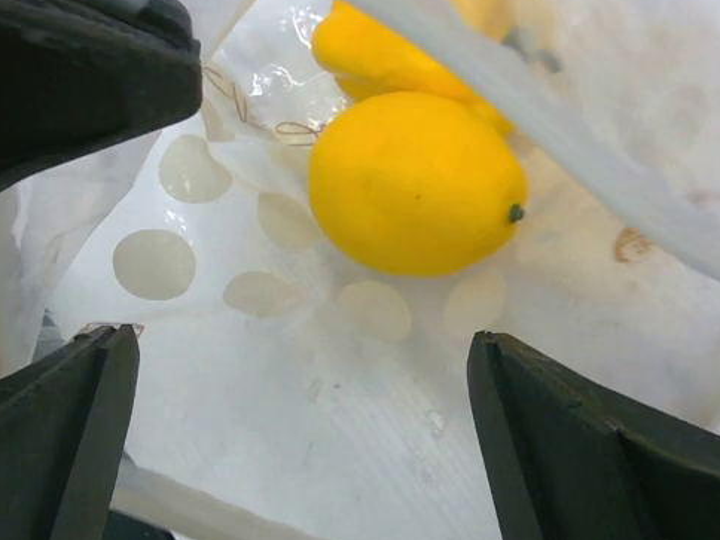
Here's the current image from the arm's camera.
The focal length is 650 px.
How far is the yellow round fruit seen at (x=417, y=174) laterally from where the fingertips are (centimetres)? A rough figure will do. 4cm right.
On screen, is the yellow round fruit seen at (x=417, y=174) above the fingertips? Yes.
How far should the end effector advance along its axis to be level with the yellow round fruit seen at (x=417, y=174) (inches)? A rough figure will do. About 3in.
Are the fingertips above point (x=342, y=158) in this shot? No.
